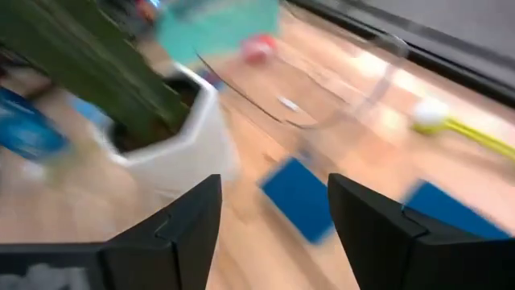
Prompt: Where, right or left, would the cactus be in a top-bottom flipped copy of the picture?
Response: Left

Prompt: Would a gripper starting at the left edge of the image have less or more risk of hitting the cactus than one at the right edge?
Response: More

